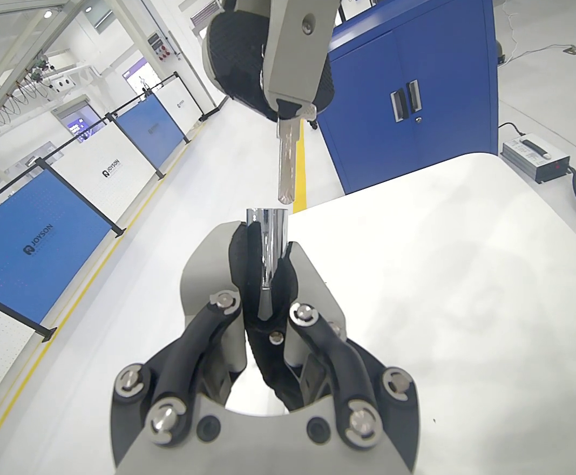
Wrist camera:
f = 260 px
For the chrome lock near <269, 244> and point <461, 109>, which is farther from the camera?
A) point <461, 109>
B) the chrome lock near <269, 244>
A
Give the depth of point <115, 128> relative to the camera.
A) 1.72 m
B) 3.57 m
B
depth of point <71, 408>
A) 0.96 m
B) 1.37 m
B
